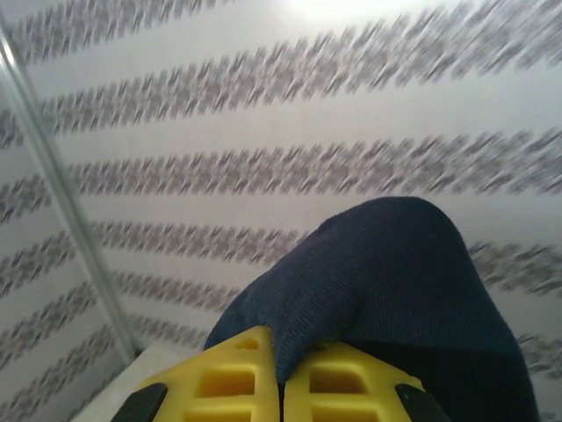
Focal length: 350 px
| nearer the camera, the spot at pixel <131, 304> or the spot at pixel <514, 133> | the spot at pixel <514, 133> |
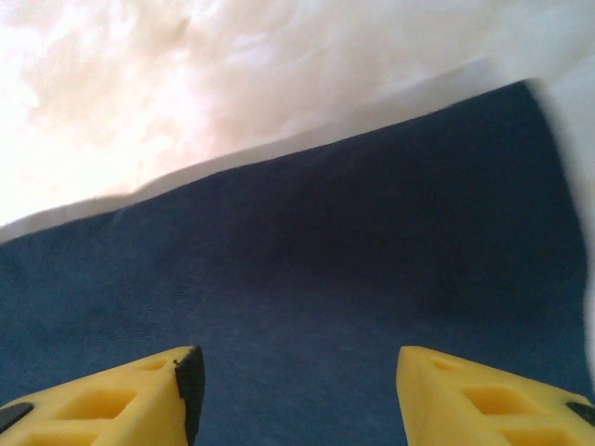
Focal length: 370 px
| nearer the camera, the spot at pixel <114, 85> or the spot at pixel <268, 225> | the spot at pixel <268, 225> |
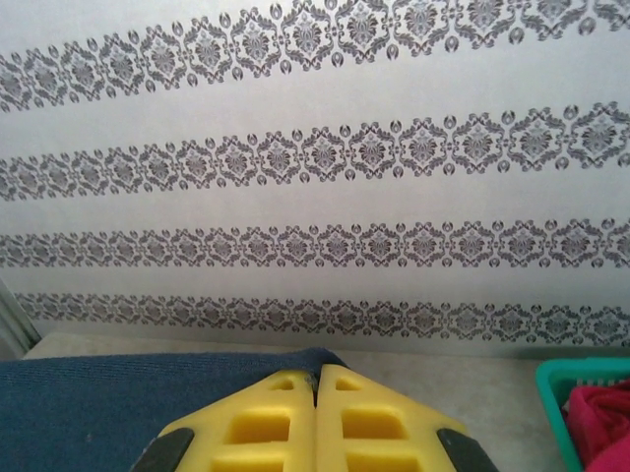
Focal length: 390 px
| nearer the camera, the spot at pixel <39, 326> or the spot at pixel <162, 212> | the spot at pixel <162, 212> |
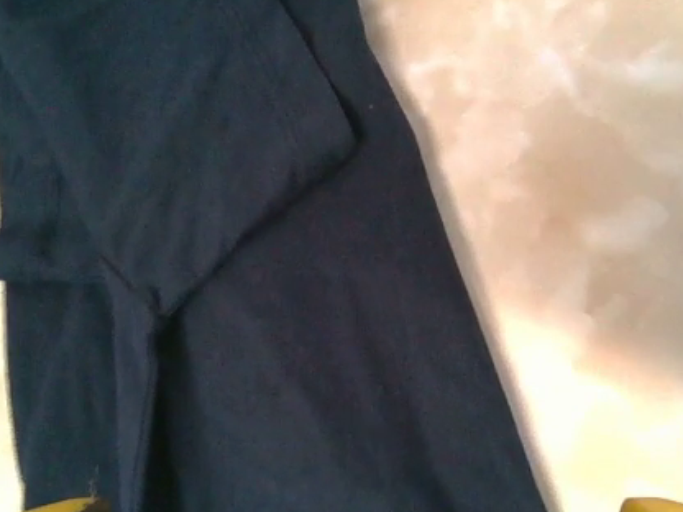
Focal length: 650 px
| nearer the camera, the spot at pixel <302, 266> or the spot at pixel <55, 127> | the spot at pixel <302, 266> |
